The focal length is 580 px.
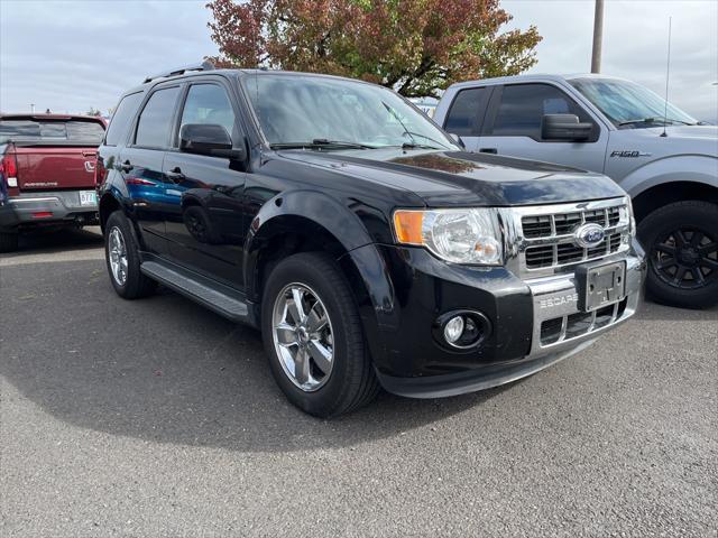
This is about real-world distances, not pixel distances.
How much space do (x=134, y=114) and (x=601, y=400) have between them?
4354mm

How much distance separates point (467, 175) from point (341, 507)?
1.60m

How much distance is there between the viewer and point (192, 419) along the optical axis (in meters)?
3.01

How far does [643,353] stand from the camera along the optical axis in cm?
386

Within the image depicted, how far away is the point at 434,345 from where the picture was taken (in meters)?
2.47

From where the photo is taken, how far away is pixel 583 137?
497 cm

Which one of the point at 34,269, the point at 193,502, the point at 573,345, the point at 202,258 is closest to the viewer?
the point at 193,502

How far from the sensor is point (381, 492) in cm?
238

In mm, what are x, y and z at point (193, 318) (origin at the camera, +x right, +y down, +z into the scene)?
(-1359, 410, 4730)

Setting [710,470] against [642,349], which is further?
[642,349]

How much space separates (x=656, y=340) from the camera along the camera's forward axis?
411cm

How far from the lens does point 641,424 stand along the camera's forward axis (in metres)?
2.90

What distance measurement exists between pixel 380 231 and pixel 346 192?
0.31 m

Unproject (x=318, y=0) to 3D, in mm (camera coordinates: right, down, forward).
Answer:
(-972, -6379, 13672)

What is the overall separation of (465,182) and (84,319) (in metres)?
3.51

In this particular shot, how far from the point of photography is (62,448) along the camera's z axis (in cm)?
274

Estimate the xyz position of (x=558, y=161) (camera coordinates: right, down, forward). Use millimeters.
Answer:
(1844, -992, 5332)

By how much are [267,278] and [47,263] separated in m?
5.09

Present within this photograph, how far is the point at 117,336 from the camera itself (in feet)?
14.1

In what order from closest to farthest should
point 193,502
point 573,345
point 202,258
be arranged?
point 193,502 → point 573,345 → point 202,258

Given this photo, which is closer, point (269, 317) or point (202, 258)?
point (269, 317)

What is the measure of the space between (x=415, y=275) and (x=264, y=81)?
6.48ft
